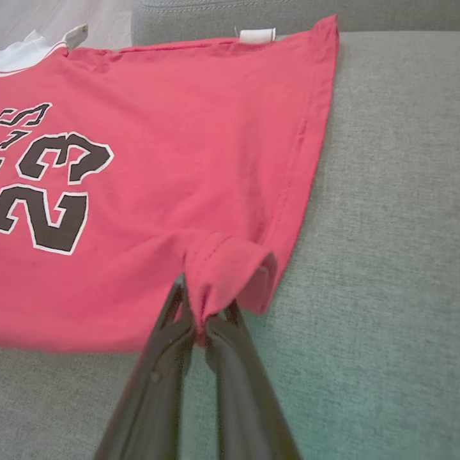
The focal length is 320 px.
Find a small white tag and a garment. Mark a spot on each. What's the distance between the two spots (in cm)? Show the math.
Small white tag: at (261, 36), depth ≈ 24.8 cm
Garment: at (96, 171), depth ≈ 21.2 cm
Difference across the image ≈ 16.8 cm
Depth difference = 24.8 − 21.2 = 3.6 cm
Straight-line distance = √(difference across the image² + depth difference²) = √(16.8² + 3.6²) = 17.2 cm
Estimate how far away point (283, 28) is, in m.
0.361
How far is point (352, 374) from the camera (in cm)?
13.9
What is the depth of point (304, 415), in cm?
13.8
